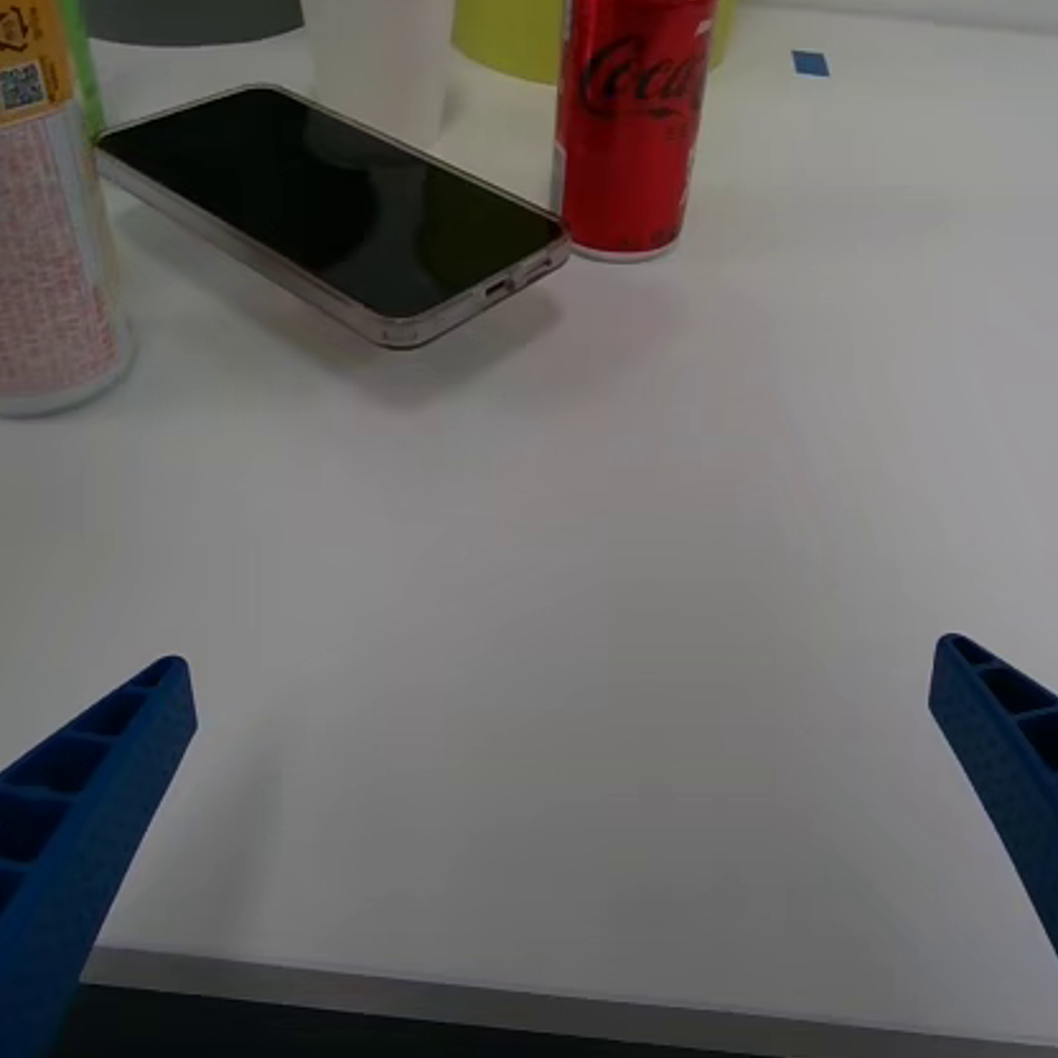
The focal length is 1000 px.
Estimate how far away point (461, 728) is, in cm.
21.5
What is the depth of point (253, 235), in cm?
29.7
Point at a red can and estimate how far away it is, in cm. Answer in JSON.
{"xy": [637, 100], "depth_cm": 33.5}
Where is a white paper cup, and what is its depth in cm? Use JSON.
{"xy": [377, 21], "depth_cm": 38.8}
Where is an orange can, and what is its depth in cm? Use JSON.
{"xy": [21, 156], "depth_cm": 23.9}
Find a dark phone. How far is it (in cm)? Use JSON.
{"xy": [336, 207], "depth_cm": 31.5}
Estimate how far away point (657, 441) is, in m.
0.296
